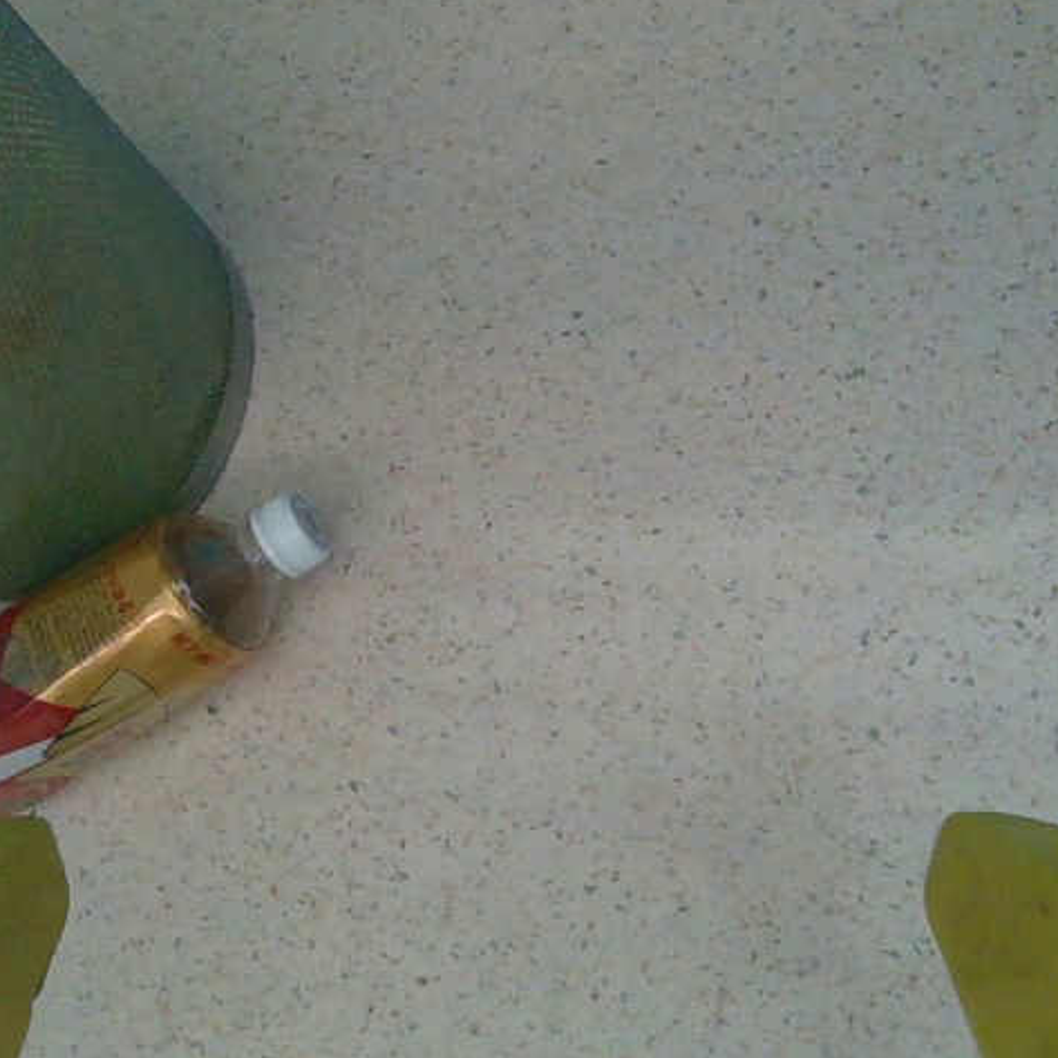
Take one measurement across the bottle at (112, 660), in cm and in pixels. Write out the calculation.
True size ≈ 6.5 cm
Opposite edges: (63, 577), (151, 726)
Size in pixels = √((151 - 63)² + (726 - 577)²) = 173 px
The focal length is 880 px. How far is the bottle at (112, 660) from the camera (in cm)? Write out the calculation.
Depth = focal length × true size / size in pixels = 880 × 6.5 / 173 = 33.1 cm
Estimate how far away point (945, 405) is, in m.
0.307
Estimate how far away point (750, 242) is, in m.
0.341
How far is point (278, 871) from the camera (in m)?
0.340
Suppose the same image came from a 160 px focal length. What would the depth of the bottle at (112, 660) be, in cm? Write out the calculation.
Depth = focal length × true size / size in pixels = 160 × 6.5 / 173 = 6.0 cm
